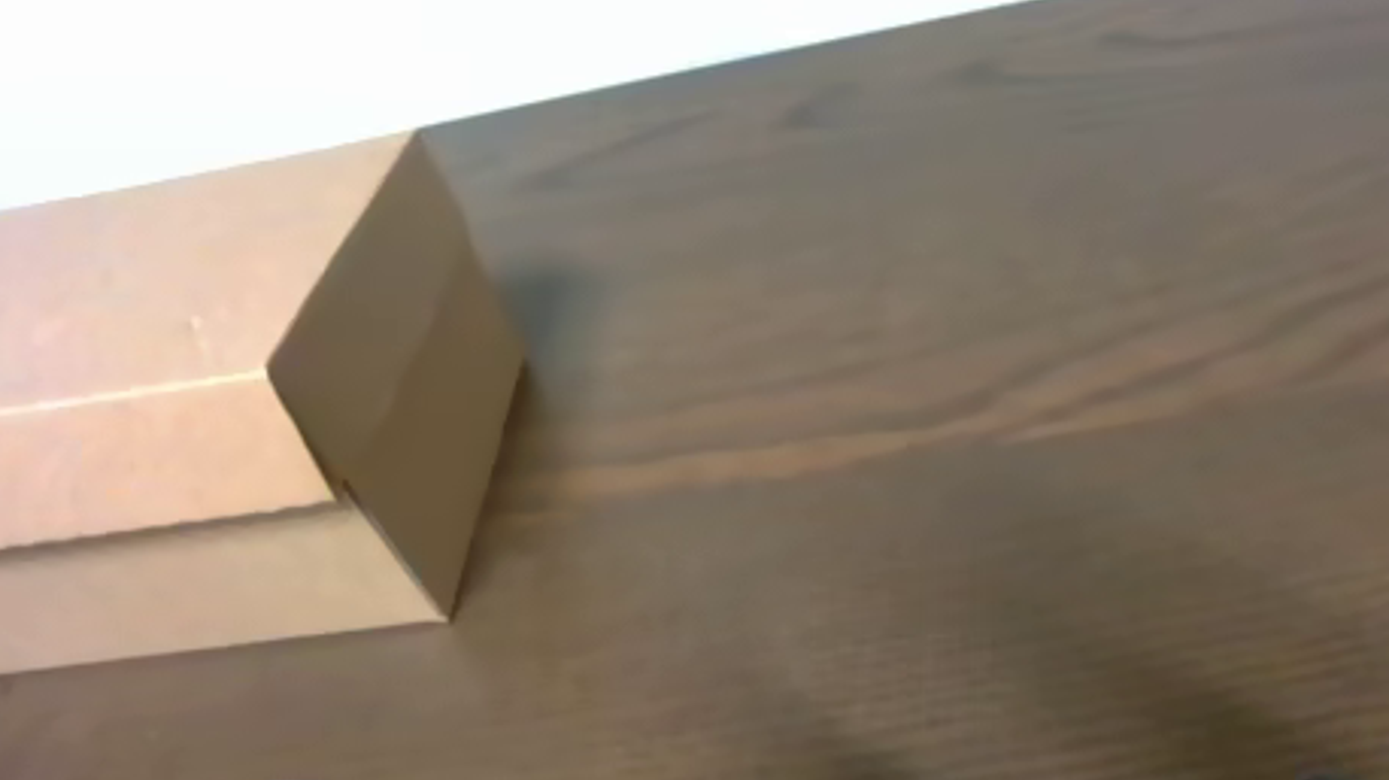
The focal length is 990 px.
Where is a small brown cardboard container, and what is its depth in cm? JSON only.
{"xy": [180, 374], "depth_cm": 23.7}
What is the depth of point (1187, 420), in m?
0.311
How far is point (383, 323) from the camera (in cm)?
29.1
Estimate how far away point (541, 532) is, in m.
0.328
